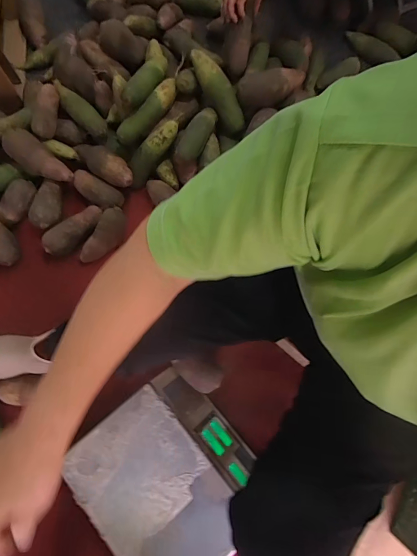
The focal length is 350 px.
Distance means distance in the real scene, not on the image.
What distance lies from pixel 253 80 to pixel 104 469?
0.910 meters

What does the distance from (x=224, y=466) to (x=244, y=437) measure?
0.309 feet

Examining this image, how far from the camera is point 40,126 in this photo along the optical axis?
0.900 metres

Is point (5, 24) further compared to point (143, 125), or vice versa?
point (5, 24)

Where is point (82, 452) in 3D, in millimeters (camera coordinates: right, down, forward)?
(-244, 339, 674)

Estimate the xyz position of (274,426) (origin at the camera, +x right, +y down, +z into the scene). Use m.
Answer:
(0.152, 0.342, 0.797)

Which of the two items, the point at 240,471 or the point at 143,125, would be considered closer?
the point at 240,471

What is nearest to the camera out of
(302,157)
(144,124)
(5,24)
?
(302,157)

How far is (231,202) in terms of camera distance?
0.233 m

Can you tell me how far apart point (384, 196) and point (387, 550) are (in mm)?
846

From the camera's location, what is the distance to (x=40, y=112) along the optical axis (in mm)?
880

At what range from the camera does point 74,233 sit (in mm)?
855

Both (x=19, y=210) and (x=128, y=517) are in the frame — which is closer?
(x=128, y=517)

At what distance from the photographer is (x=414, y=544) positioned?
64.1cm

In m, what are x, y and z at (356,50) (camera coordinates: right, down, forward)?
(0.445, -0.686, 1.047)

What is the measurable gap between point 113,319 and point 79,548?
749mm

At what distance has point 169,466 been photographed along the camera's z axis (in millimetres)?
668

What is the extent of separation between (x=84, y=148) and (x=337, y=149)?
867mm

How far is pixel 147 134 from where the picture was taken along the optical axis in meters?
0.894

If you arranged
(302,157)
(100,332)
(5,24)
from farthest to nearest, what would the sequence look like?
(5,24) > (100,332) > (302,157)

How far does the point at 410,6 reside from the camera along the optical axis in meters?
1.104

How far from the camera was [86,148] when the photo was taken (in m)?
0.900

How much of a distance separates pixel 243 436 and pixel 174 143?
0.750 meters
